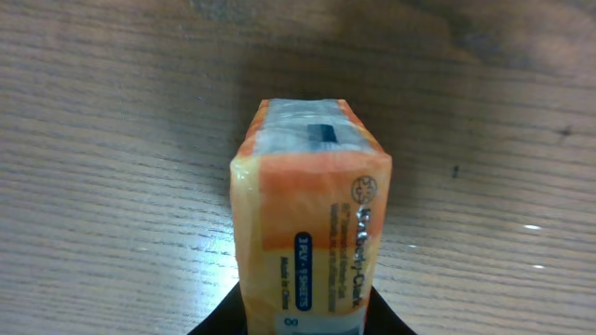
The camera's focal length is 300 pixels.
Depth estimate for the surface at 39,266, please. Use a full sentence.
The depth of the surface at 39,266 is 11 cm.
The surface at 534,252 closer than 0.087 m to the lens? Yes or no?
no
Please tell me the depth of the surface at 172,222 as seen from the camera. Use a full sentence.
From the viewpoint of this photo, the surface at 172,222 is 11 cm away.
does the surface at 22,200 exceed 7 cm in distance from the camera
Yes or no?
yes
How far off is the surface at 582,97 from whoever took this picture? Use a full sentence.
The distance from the camera to the surface at 582,97 is 10 cm.
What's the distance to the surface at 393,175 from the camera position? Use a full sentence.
In camera coordinates, the surface at 393,175 has a depth of 10 cm.
